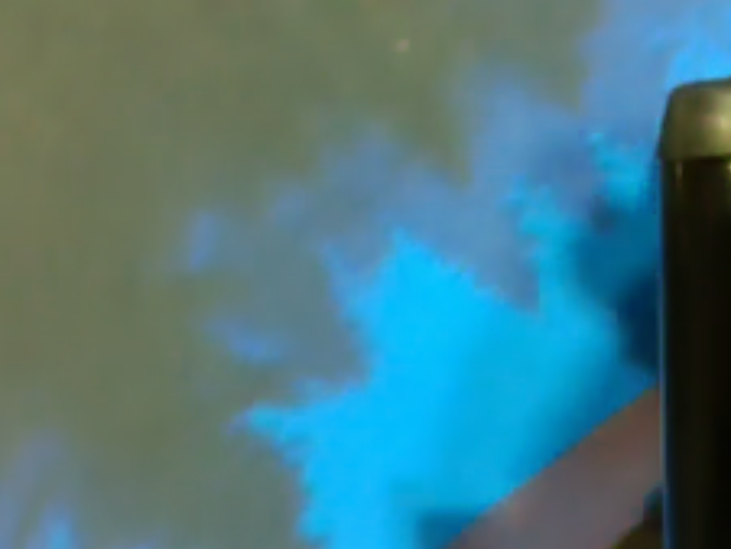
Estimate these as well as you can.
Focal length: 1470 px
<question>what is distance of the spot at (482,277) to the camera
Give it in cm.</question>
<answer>32.8</answer>
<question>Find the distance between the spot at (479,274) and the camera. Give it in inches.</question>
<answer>12.9</answer>
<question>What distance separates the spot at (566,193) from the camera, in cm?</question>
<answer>32.4</answer>
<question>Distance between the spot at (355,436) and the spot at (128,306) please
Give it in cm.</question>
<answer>5.8</answer>
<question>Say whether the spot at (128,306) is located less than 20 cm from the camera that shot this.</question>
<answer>nope</answer>
